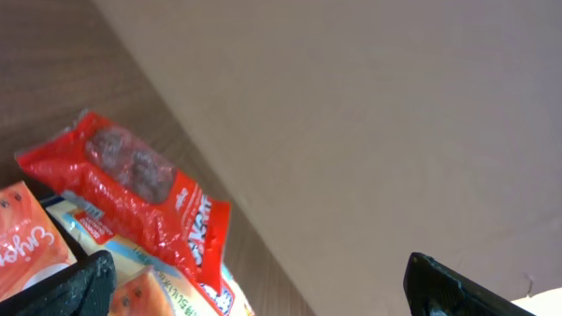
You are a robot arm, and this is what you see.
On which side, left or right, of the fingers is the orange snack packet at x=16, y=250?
left
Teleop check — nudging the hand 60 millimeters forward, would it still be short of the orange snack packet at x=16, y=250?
no
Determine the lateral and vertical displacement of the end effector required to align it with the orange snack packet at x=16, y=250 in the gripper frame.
left: 122 millimeters, down: 35 millimeters
